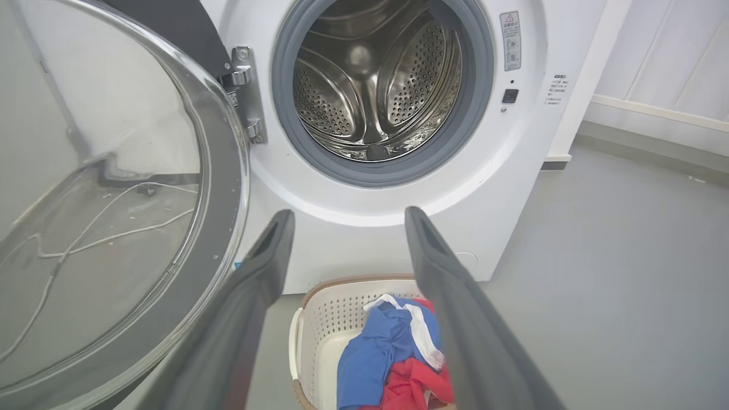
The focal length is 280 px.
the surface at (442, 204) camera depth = 552 millimetres.
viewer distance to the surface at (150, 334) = 278 millimetres.
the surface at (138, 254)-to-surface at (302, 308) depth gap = 212 millimetres.
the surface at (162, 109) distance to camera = 255 millimetres.
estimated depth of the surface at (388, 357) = 475 millimetres.
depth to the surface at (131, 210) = 264 millimetres.
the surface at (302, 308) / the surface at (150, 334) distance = 246 millimetres.
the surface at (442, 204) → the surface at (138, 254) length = 475 millimetres.
